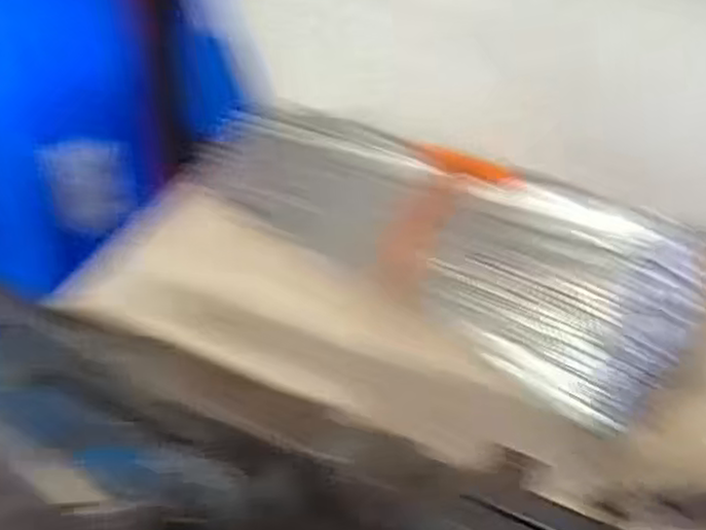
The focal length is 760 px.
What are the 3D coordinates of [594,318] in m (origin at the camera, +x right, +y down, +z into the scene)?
(0.169, 0.038, 0.511)

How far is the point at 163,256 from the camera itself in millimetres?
792

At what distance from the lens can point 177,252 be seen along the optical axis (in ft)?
2.60

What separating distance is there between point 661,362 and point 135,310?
493mm

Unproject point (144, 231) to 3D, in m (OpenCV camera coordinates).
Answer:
(-0.201, -0.029, 0.808)

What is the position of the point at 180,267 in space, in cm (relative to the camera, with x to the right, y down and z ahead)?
(-16.3, 0.6, 78.5)

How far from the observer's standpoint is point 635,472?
520 millimetres

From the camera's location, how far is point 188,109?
1272 millimetres

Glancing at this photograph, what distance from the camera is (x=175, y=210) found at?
809 millimetres

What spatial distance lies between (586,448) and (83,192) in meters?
0.77

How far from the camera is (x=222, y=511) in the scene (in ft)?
1.72

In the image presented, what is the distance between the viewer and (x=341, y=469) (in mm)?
387

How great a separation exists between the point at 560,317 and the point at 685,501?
156 millimetres

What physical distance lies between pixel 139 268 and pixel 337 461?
1.492 ft

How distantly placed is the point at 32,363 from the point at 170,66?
2.290ft

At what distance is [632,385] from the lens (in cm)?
50.0

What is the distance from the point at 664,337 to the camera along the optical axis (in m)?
0.52
